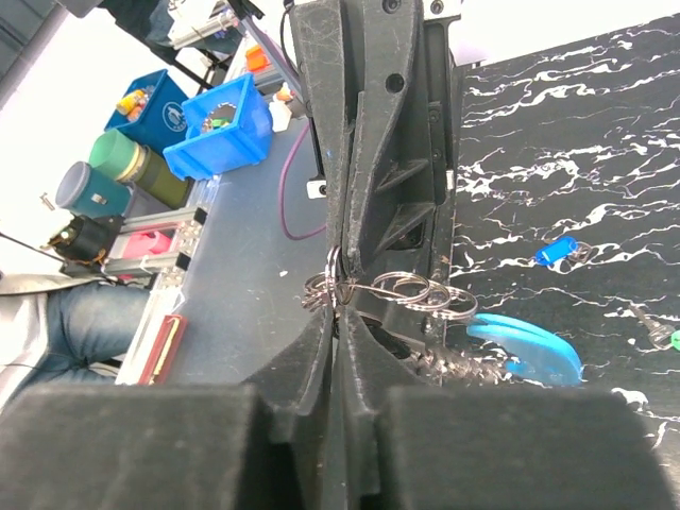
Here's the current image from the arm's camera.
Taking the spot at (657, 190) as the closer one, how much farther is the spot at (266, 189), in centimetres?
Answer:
Estimated 35.7 cm.
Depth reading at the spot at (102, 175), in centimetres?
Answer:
The spot at (102, 175) sits about 202.4 cm away.
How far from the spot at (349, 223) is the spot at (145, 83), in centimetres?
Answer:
approx 265.4 cm
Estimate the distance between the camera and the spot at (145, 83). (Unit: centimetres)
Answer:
Looks like 235.0 cm.
